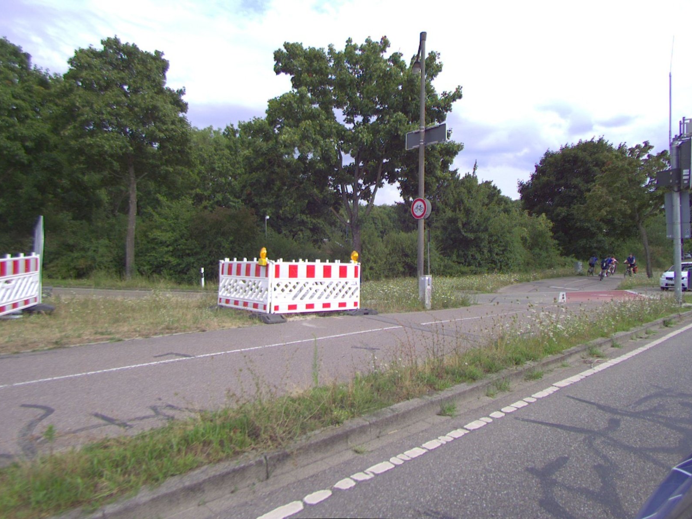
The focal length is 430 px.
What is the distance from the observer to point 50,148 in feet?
85.2

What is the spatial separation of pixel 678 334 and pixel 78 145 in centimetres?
2243

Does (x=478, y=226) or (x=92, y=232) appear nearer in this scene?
(x=92, y=232)

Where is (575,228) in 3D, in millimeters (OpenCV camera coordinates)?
(20862, -2697, 39100)

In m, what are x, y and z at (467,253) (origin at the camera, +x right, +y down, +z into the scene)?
(7.99, -0.39, 28.30)

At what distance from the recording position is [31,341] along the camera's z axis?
5833mm

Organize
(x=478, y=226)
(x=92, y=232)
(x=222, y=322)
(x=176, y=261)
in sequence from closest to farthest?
(x=222, y=322), (x=176, y=261), (x=92, y=232), (x=478, y=226)

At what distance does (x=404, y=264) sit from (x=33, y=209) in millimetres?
22801

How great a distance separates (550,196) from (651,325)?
3626 cm

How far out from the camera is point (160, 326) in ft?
23.8

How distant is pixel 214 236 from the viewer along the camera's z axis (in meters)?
22.9

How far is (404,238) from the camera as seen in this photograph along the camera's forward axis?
26.5 meters

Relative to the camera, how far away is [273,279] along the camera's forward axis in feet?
26.7

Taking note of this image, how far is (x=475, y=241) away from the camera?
92.3 feet

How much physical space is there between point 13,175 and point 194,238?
18.5 metres

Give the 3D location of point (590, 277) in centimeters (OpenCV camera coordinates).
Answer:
(1679, 121, 2971)

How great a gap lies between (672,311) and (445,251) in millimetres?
18557

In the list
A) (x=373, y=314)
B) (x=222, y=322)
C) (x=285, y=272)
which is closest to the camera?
(x=222, y=322)

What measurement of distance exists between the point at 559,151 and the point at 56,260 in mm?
42503

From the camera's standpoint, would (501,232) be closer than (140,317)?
No

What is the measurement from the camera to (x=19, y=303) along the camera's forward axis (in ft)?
26.4

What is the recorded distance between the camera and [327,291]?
11541 mm

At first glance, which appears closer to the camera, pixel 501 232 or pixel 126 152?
pixel 126 152
